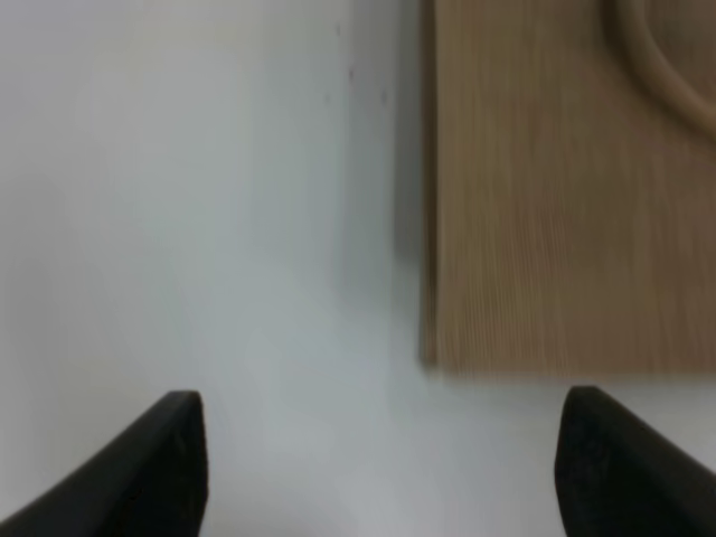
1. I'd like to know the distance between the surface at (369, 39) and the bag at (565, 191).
14.6 cm
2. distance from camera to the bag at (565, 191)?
34.7 cm
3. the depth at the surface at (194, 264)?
38.2 cm
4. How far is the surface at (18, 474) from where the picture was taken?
36.7 cm
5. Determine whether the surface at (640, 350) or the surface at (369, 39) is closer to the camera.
The surface at (640, 350)
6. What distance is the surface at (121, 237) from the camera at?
38.1 cm
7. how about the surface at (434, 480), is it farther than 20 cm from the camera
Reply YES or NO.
YES
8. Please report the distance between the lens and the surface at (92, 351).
37.4 cm
